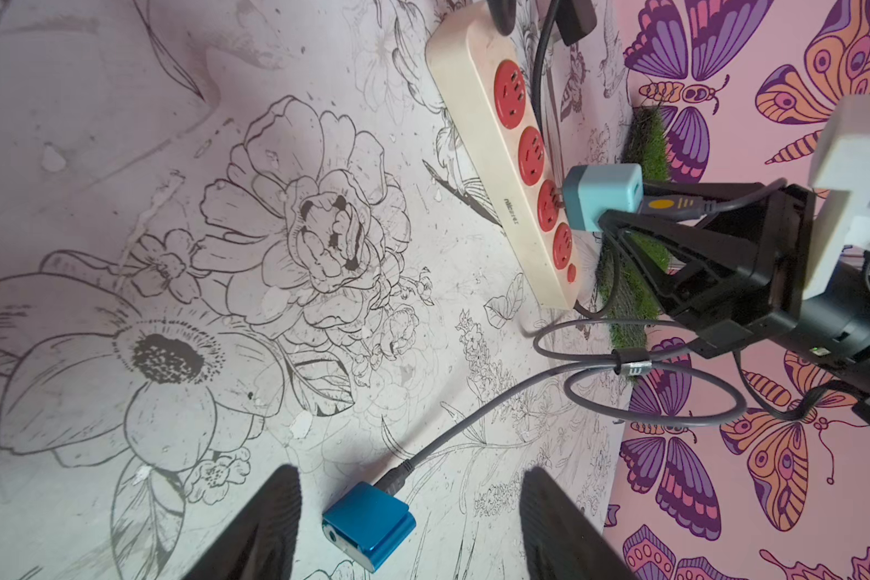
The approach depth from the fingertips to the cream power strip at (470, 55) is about 0.16 m.
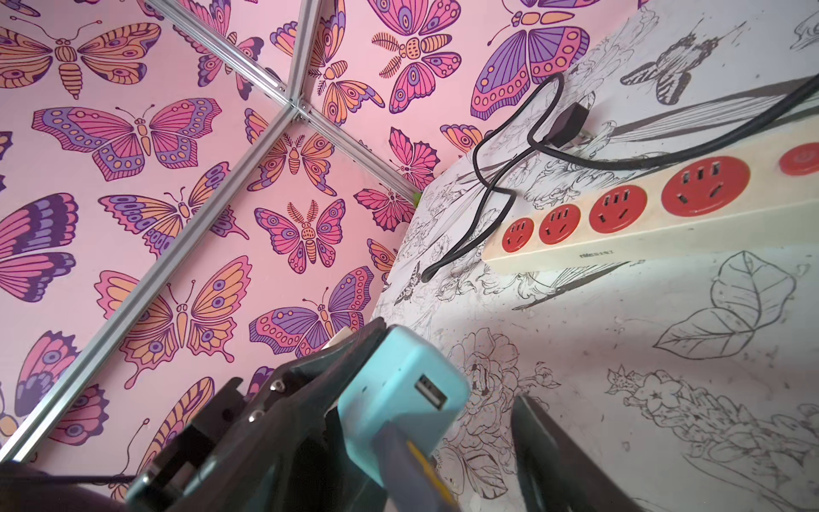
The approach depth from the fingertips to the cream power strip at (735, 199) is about 0.08 m.
